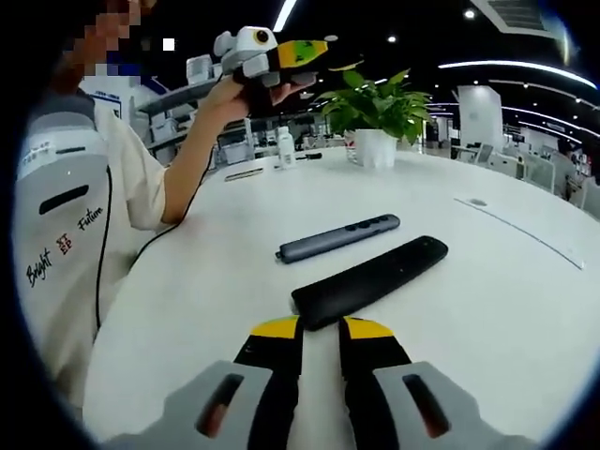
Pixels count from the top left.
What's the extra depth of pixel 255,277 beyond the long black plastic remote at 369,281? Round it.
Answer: 4 centimetres
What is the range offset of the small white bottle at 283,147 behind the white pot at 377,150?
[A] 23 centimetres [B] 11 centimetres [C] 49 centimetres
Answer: [B]
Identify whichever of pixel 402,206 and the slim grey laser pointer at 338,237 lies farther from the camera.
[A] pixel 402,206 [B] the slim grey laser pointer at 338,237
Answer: [A]
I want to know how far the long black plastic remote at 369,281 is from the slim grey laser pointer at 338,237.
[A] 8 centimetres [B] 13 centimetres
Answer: [A]
